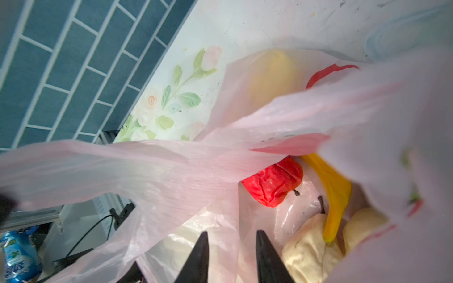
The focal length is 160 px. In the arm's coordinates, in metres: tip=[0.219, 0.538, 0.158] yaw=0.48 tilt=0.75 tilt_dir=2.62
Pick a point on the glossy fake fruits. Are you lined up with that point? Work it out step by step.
Glossy fake fruits: at (273, 182)
Spot straight below the gripper: (266, 207)
Error right in the image ≈ 0.011 m
Error up in the image ≈ 0.027 m
Image right, in the arm's axes = (cos(yaw), sin(yaw)) = (cos(0.48), sin(0.48)) = (0.887, 0.462)
Image up, in the arm's axes = (-sin(yaw), cos(yaw)) = (-0.462, 0.887)
Move = error right × image right + error up × image up = 0.011 × (0.887, 0.462) + 0.027 × (-0.462, 0.887) = (-0.003, 0.029) m
Target = tip + move = (0.219, 0.538) + (-0.003, 0.029) = (0.216, 0.567) m
Distance to move = √((-0.003)² + 0.029²) = 0.029 m
Lined up (within 0.02 m)? 0.029 ≥ 0.02, so no
